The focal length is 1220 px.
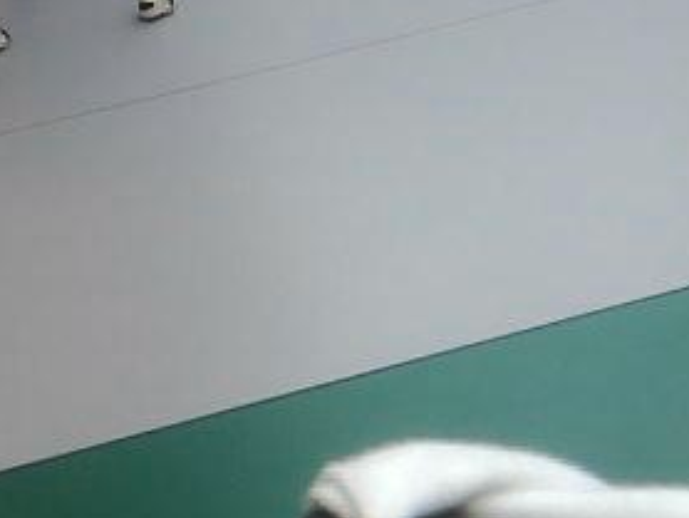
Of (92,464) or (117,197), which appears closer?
(92,464)

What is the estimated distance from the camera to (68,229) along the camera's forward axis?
218.9 cm

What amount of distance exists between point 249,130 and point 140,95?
0.934 feet

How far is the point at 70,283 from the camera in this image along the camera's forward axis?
208.3cm

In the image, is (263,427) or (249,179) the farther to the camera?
(249,179)

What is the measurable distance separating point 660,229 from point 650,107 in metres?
0.310

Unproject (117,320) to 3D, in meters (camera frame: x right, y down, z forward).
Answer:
(-0.366, 0.101, 1.993)

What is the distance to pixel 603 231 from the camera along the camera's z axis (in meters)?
1.904

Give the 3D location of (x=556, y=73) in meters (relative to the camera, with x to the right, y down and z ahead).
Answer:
(0.386, -0.339, 2.225)

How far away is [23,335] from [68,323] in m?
0.074

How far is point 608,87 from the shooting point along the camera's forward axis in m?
2.168

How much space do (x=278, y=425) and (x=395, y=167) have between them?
146.6 centimetres

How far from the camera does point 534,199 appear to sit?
1991mm

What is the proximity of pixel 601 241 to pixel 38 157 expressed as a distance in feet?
3.614

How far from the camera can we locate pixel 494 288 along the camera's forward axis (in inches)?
73.07

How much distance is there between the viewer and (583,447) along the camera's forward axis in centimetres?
63.0

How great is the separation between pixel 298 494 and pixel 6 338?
1.480 metres

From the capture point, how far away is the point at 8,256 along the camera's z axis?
216.9cm

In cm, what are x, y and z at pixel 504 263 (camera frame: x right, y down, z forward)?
(24.8, 0.8, 189.1)

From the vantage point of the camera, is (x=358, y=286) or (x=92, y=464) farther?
(x=358, y=286)

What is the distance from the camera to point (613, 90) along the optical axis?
7.084 ft
